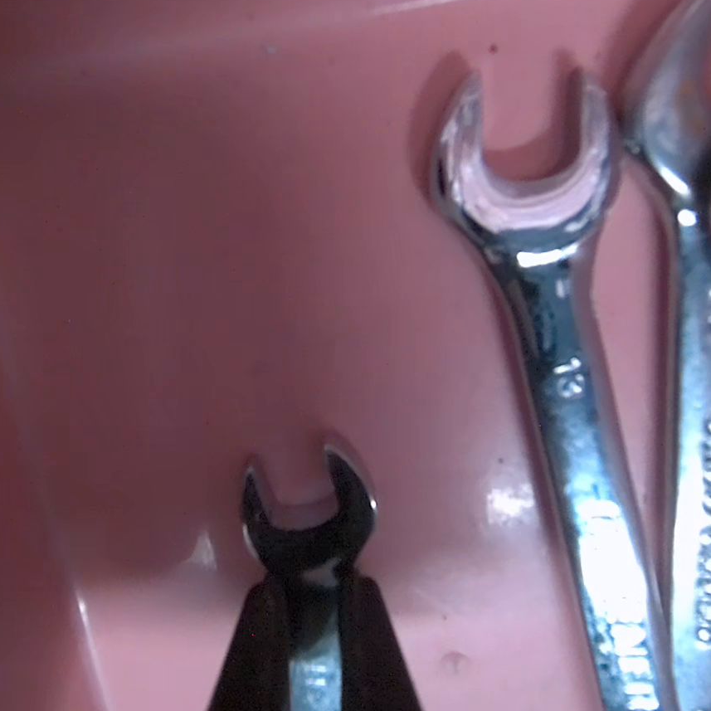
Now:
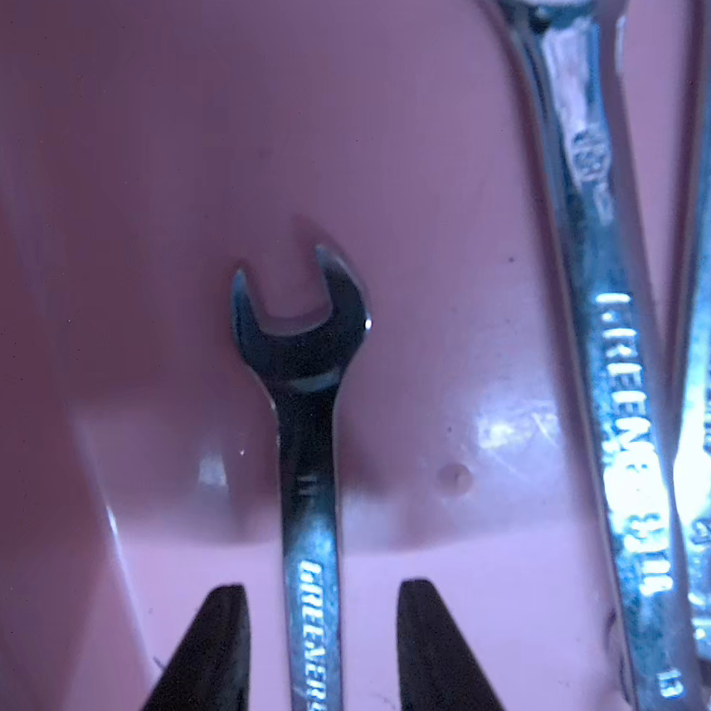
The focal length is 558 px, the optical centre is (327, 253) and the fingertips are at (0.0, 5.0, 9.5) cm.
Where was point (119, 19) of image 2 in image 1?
[121, 248]
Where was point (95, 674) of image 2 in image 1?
out of view
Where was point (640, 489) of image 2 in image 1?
[637, 695]
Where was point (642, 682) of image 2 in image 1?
out of view
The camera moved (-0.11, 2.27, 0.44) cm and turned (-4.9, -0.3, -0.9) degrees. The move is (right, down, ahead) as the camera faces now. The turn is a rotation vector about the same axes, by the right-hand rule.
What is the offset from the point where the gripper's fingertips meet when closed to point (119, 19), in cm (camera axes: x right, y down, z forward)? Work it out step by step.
In image 1: (121, 248)
Lens distortion: small, but non-square pixels can throw off triangulation
Estimated depth ≈ 7.9 cm
Right of the camera ≈ -2.9 cm
Down from the camera ≈ -3.1 cm
From the fingertips = (right, down, depth) - fingertips = (-2.9, -3.1, 7.9) - (0.0, 5.0, 9.5) = (-2.9, -8.1, -1.6) cm
If I closed now, would that point be between the fingertips? no
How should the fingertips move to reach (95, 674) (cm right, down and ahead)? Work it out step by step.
In image 1: out of view, so can't triangulate
Estimated depth ≈ 10.4 cm
Right of the camera ≈ -4.3 cm
Down from the camera ≈ 7.3 cm
From the fingertips = (right, down, depth) - fingertips = (-4.3, 7.3, 10.4) - (0.0, 5.0, 9.5) = (-4.3, 2.3, 0.9) cm
If I closed now, would that point be between the fingertips? no
